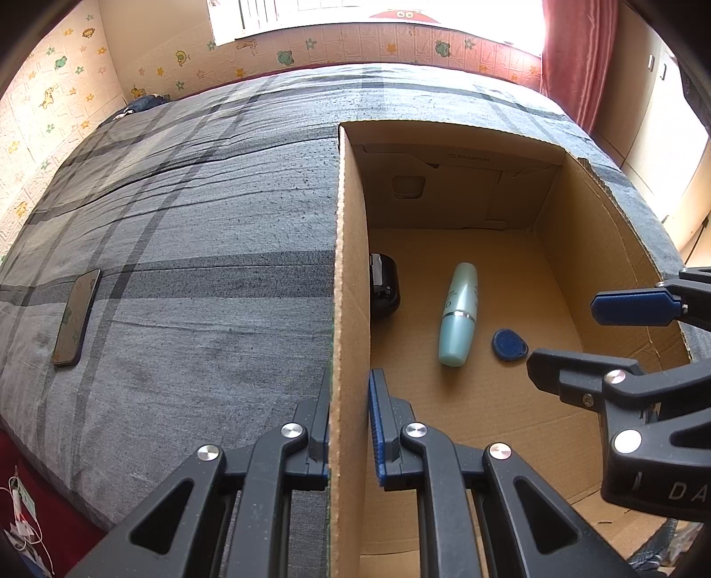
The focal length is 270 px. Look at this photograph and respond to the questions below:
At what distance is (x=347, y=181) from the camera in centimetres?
13.9

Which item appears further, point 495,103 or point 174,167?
point 495,103

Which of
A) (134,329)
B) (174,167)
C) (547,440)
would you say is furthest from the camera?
(174,167)

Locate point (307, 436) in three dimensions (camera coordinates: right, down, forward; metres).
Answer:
(-0.013, 0.040, 0.077)

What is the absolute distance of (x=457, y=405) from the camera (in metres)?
0.174

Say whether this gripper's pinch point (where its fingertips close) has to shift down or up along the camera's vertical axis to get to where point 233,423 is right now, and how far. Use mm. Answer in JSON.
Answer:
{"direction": "down", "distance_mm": 50}

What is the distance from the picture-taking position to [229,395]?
18.5 cm

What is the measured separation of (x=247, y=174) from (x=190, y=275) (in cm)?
18.7

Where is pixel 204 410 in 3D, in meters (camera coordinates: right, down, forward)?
(-0.113, 0.079, 0.178)

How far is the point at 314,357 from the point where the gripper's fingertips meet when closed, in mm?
74

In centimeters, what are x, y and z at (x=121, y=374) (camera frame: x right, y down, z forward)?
(-22.6, 6.6, 19.3)

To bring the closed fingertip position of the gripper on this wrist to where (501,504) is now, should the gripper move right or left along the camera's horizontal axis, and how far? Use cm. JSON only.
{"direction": "right", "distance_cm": 3.8}

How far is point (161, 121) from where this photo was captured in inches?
22.48

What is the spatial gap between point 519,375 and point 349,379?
161 mm

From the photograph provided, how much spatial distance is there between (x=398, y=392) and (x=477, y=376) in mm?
61

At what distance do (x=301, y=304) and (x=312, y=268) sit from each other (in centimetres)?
3.8

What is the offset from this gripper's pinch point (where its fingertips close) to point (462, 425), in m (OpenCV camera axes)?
(0.078, 0.047, 0.036)

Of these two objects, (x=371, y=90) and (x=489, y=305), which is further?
(x=371, y=90)

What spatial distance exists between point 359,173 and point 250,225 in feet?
0.478

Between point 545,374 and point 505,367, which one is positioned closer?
point 545,374

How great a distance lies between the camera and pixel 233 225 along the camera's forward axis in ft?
0.941

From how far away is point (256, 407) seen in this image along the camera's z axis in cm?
18.1

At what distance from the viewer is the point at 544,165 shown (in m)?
0.185

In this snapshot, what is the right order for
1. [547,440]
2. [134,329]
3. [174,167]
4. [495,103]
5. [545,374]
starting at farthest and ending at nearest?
[495,103]
[174,167]
[134,329]
[547,440]
[545,374]

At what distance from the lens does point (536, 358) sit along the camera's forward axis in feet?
0.305

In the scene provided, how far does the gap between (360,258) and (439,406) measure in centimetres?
11.7

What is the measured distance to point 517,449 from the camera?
15.1 centimetres
